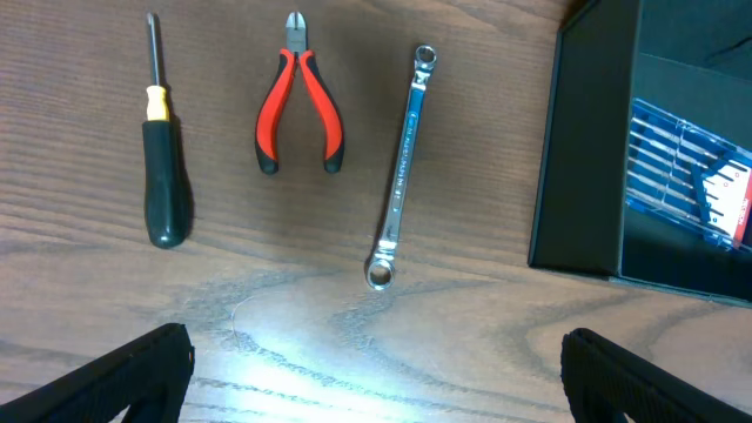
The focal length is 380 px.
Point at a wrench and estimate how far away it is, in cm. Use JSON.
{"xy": [380, 264], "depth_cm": 24.6}
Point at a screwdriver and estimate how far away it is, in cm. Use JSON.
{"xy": [168, 195], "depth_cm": 22.0}
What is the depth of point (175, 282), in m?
0.23
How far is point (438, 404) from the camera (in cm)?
24.8
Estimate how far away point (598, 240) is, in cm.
20.1
